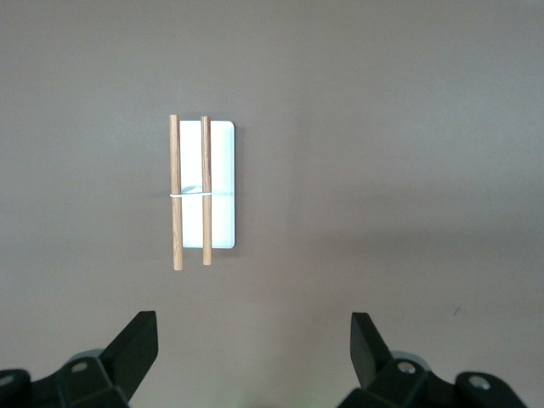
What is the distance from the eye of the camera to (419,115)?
0.602 metres

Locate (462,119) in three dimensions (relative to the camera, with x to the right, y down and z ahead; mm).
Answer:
(346, -162, 601)

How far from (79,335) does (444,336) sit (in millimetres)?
757

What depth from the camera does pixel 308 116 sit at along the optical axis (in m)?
0.608

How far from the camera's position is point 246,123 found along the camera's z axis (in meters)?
0.613

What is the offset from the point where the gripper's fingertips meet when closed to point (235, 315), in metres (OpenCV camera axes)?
(-0.071, 0.158, 0.507)

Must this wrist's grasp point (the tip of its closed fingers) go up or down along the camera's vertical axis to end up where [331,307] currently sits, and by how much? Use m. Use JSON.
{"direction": "down", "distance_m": 0.139}

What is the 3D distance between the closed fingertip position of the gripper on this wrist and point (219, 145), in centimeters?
49.1

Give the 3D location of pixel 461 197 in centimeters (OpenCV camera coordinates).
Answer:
(35.5, -1.9, 62.3)

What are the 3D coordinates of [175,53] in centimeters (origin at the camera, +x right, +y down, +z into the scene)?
(-18.1, -28.2, 59.7)

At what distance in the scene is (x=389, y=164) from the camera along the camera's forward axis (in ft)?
2.026

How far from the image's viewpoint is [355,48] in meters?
0.588

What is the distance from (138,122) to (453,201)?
0.615 meters

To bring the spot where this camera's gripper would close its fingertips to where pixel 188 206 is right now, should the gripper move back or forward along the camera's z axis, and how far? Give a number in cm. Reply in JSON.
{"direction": "forward", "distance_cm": 45.1}

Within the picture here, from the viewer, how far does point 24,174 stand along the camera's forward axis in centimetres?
63.8

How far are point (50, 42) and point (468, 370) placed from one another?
103.8cm

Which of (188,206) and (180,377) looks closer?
(188,206)

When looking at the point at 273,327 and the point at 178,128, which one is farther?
the point at 273,327

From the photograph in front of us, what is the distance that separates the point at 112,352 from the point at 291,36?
0.599 meters

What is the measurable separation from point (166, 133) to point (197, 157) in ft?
0.247

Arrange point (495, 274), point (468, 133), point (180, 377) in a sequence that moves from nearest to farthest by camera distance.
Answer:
point (468, 133) → point (495, 274) → point (180, 377)

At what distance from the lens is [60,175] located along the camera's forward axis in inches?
25.10

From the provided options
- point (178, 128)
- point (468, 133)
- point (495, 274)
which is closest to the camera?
point (178, 128)

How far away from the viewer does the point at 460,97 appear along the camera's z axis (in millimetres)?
596

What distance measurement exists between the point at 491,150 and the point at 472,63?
0.529ft

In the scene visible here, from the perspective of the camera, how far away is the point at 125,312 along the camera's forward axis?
2.221 feet
